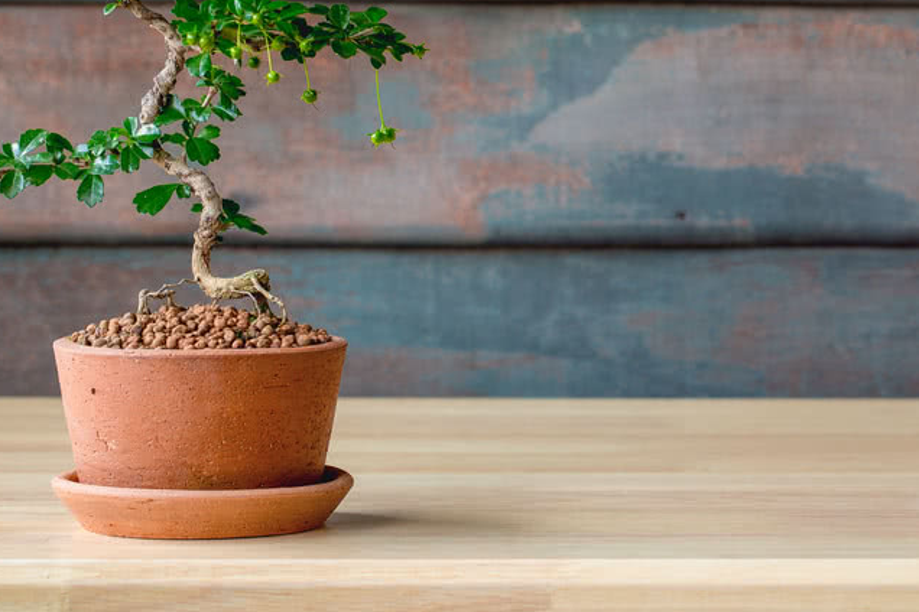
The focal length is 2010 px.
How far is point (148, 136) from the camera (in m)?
1.04
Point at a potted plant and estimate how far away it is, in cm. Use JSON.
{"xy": [217, 357], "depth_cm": 102.4}
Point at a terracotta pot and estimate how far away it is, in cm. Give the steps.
Pixel: (200, 416)
Endpoints: (67, 416), (333, 413)
Size in pixels = √((333 - 67)² + (416 - 413)²) = 266 px
Real size ≈ 13.6 cm
Depth = focal length · real size / size in pixels = 2010 · 13.6 / 266 = 102.8 cm
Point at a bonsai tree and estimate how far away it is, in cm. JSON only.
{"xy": [197, 25], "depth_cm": 103.1}
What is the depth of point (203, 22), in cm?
103.2
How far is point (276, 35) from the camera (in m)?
1.05
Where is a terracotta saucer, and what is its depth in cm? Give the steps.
Pixel: (203, 508)
Endpoints: (70, 508), (344, 497)
Size in pixels = √((344 - 70)² + (508 - 497)²) = 274 px
Real size ≈ 14.0 cm
Depth = focal length · real size / size in pixels = 2010 · 14.0 / 274 = 102.7 cm
